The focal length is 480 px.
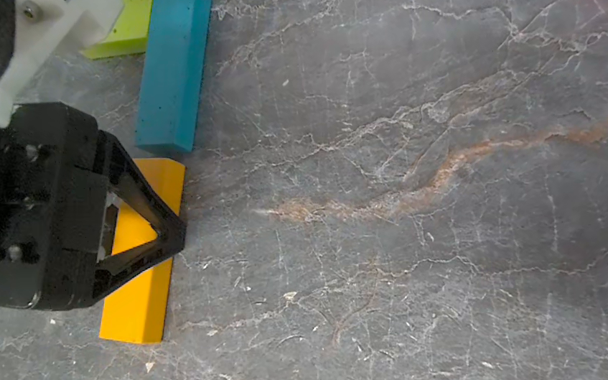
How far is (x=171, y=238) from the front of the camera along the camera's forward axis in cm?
26.1

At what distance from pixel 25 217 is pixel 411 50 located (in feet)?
0.564

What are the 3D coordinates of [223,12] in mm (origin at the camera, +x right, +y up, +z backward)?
(-43, 94, -296)

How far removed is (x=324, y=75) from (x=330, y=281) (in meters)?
0.099

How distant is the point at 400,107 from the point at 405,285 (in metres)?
0.079

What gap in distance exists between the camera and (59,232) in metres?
0.179

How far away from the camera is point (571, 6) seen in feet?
0.664

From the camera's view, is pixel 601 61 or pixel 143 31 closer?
pixel 601 61

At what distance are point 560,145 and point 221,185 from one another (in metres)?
0.171

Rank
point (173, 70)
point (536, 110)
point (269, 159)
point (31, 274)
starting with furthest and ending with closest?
point (173, 70) → point (269, 159) → point (536, 110) → point (31, 274)

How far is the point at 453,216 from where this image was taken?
207 mm

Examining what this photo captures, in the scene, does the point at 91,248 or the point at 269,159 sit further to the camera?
the point at 269,159

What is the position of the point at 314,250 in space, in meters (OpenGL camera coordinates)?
(0.007, -0.028, -0.235)

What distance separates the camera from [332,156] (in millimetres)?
242

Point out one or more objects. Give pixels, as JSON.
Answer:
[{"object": "lime block", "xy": [132, 25]}]

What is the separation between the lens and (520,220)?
193mm

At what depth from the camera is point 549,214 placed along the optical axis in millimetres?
188

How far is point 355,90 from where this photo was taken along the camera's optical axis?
9.59 inches
